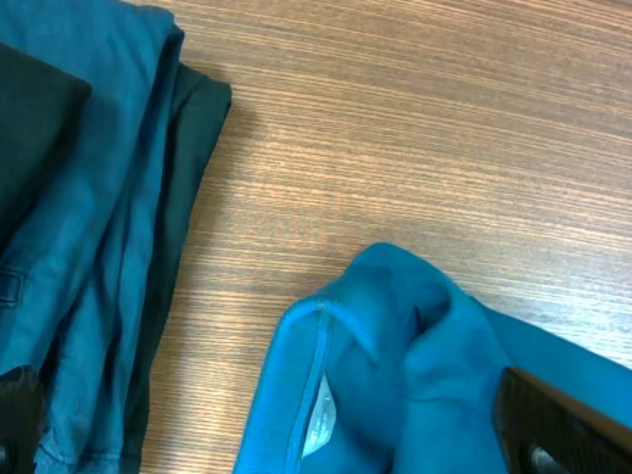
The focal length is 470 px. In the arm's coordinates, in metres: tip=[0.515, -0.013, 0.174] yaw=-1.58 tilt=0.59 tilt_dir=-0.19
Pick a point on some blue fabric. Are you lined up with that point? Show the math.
Blue fabric: at (59, 303)
Spot straight below the gripper: (232, 318)
Gap right in the picture ≈ -0.074 m
Gap up in the picture ≈ 0.012 m
Picture right, in the arm's axes = (cos(yaw), sin(yaw)) = (cos(-1.58), sin(-1.58)) = (-0.009, -1.000)
Picture up, in the arm's axes = (-sin(yaw), cos(yaw)) = (1.000, -0.009)
Move = gap right · picture right + gap up · picture up = -0.074 · (-0.009, -1.000) + 0.012 · (1.000, -0.009) = (0.013, 0.074) m
Goal = tip + move = (0.515, -0.013) + (0.013, 0.074) = (0.528, 0.061) m
Distance to move = √(0.013² + 0.074²) = 0.075 m
Lined up (within 0.02 m)? 0.075 ≥ 0.02, so no
